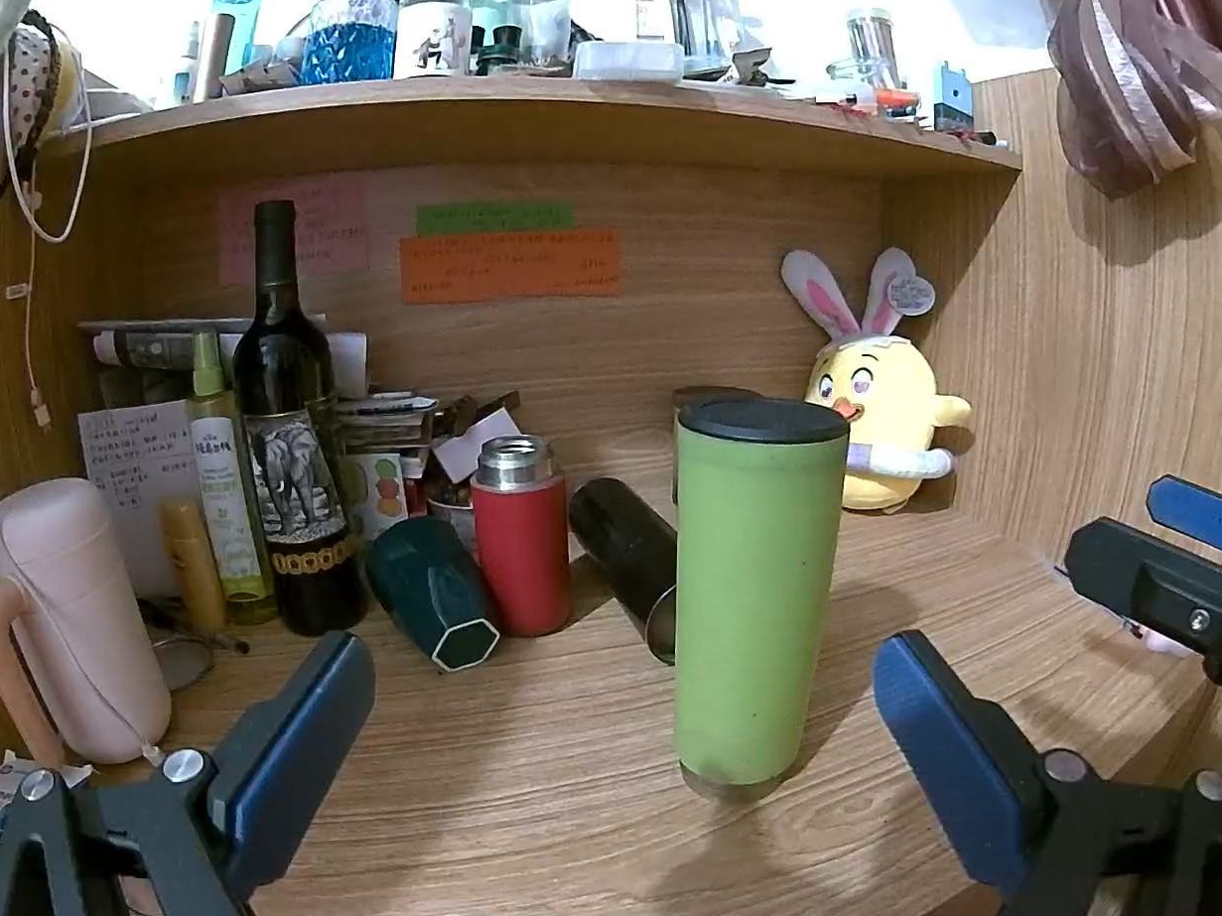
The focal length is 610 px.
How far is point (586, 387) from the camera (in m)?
0.598
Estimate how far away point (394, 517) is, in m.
0.457
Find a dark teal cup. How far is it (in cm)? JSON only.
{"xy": [437, 591], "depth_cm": 35.2}
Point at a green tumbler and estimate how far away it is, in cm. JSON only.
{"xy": [759, 587], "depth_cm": 21.6}
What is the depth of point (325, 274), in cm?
49.1
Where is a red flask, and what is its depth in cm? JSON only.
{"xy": [520, 538], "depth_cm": 37.3}
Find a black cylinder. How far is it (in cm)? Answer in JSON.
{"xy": [625, 563], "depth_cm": 39.9}
